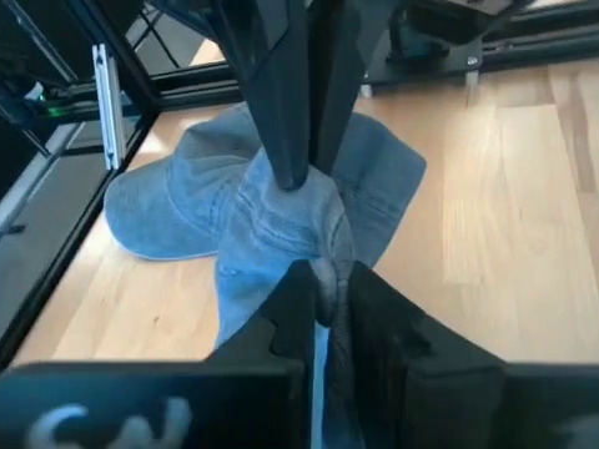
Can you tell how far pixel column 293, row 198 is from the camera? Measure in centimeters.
10.8 centimeters.

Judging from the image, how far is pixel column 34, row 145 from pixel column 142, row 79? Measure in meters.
2.195 meters.

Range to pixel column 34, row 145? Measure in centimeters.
227.6 centimeters.

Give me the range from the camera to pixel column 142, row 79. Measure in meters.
0.537 meters.

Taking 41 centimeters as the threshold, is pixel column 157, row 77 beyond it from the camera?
Yes.

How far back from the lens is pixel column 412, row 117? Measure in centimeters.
41.4 centimeters.

